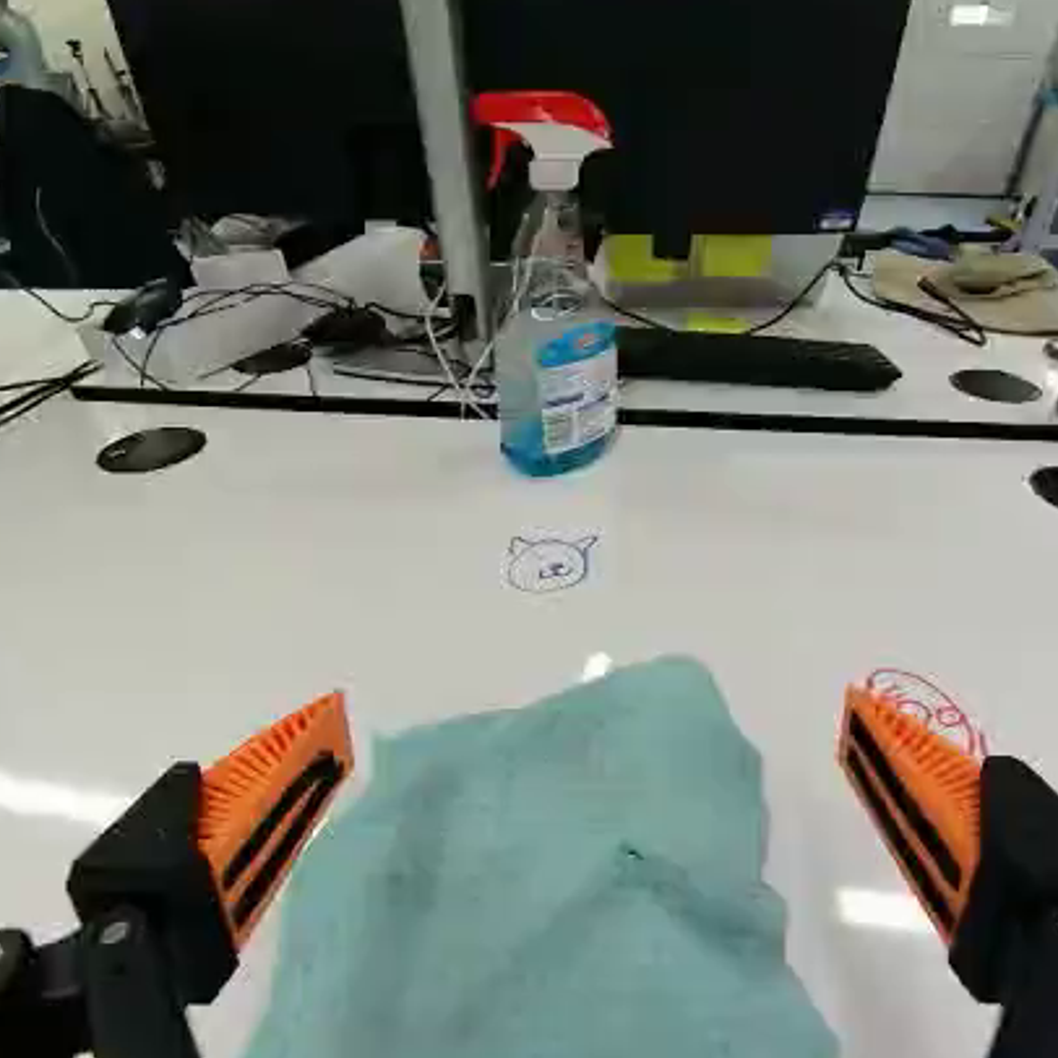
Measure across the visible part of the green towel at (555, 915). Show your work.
Real span ≈ 19.2 cm
Endpoints: (282, 915), (783, 915)
Span in pixels = 783 - 282 = 501 px
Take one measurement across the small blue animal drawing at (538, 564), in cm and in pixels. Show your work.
Real span ≈ 5.7 cm
Endpoints: (506, 566), (587, 563)
Span in pixels = sqrt((587 - 506)^2 + (566 - 563)^2) = 81 px
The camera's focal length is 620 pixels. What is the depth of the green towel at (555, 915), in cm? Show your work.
Distance = focal length * real span / span in pixels = 620 * 19.2 / 501 = 23.8 cm
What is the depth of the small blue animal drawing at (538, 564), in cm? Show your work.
Distance = focal length * real span / span in pixels = 620 * 5.7 / 81 = 43.6 cm
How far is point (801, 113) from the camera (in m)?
0.570
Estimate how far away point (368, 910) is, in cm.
23.8
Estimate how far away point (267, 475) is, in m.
0.537
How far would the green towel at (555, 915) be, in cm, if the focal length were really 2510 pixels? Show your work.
Distance = focal length * real span / span in pixels = 2510 * 19.2 / 501 = 96.2 cm
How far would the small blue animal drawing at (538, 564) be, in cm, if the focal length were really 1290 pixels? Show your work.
Distance = focal length * real span / span in pixels = 1290 * 5.7 / 81 = 90.8 cm
